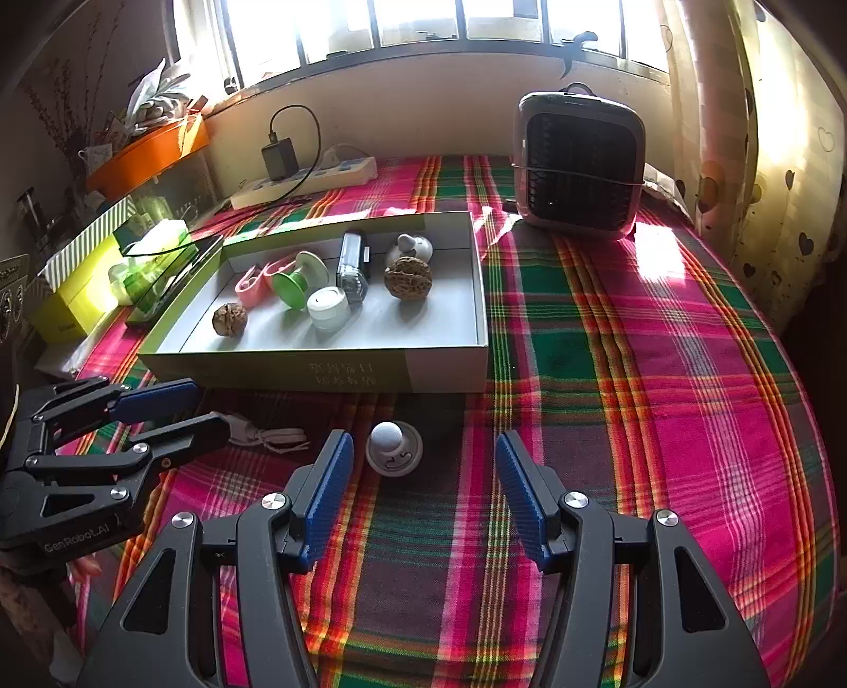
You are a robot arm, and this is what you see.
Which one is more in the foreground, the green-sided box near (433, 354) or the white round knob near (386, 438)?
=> The white round knob is nearer the lens.
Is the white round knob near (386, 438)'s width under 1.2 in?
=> yes
